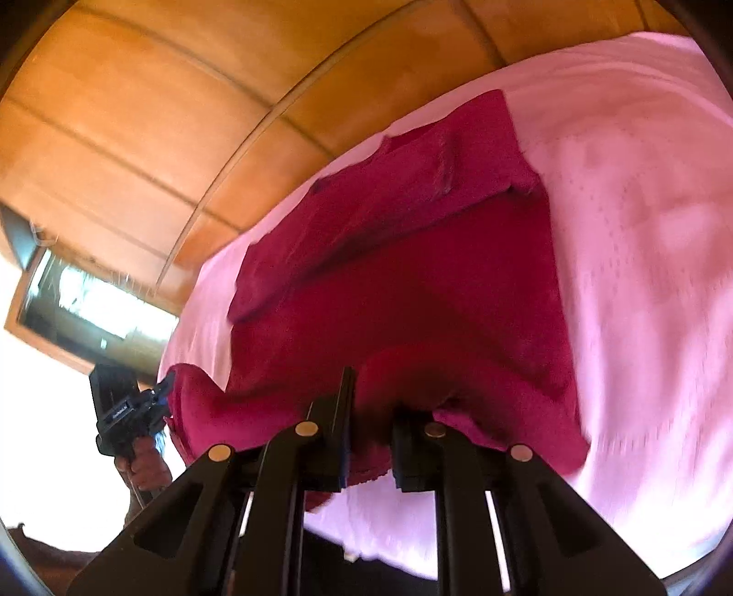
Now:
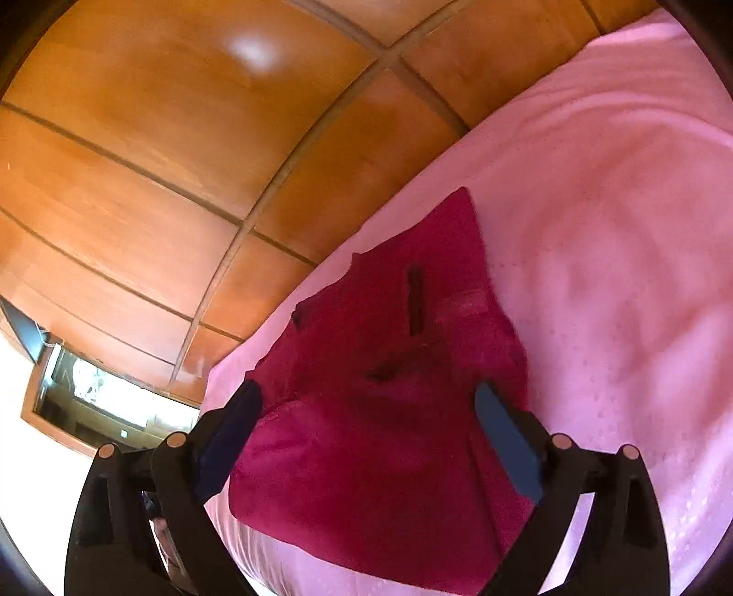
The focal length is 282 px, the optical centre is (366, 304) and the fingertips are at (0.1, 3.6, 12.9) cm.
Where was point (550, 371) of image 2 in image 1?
[569, 207]
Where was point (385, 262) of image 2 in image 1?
[420, 136]
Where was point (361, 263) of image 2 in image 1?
[392, 142]
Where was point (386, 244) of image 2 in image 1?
[420, 128]
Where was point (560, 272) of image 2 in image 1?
[580, 152]
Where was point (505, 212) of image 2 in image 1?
[533, 116]
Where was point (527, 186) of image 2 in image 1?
[554, 103]
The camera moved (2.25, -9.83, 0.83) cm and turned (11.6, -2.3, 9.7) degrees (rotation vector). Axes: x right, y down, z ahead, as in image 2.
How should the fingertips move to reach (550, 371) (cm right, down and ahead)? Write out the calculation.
Same point in image 1: (569, 207)
Lens distortion: too large to triangulate
Depth: about 14.7 cm
Right of the camera: about 11.6 cm
Down from the camera: about 4.2 cm
From the fingertips = (right, down, depth) - fingertips = (11.6, 4.2, 14.7) - (0.1, 3.6, 12.9) = (11.5, 0.6, 1.8) cm
Between the fingers? no
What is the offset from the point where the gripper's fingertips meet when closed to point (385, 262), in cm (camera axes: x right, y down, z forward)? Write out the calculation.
Same point in image 1: (420, 136)
Lens distortion: too large to triangulate
Depth: about 33.0 cm
Right of the camera = (x - centre x) * depth / focal length = (385 - 366) * 33.0 / 282 = 2.2 cm
Down from the camera = (y - centre y) * depth / focal length = (262 - 304) * 33.0 / 282 = -4.9 cm
From the fingertips = (right, down, depth) - fingertips = (2.2, -4.9, 33.0) - (0.1, 3.6, 12.9) = (2.1, -8.5, 20.1) cm
Between the fingers? no
